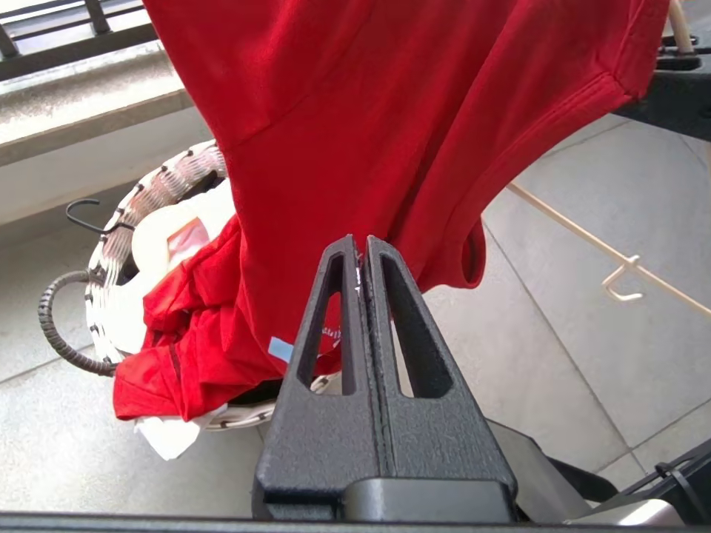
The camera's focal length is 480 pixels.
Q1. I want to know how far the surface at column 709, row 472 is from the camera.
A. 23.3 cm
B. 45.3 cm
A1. B. 45.3 cm

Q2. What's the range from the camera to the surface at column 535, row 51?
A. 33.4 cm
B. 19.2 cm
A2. B. 19.2 cm

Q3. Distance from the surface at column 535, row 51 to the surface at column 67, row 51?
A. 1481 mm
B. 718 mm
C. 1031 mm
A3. B. 718 mm

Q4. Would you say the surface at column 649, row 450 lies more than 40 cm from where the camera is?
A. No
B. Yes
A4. B. Yes

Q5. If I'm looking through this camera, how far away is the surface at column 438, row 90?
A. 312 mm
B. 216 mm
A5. B. 216 mm

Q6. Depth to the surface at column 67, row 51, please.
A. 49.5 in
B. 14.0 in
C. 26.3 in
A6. C. 26.3 in

